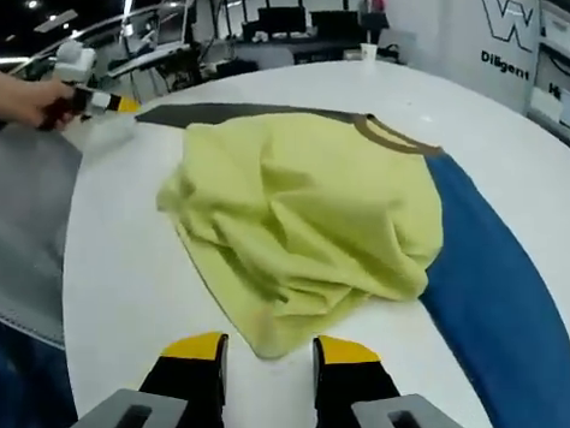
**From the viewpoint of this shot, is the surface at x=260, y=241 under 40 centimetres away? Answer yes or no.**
yes

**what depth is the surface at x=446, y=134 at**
Close to 0.35 metres.

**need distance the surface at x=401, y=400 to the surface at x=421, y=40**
roughly 2.72 metres

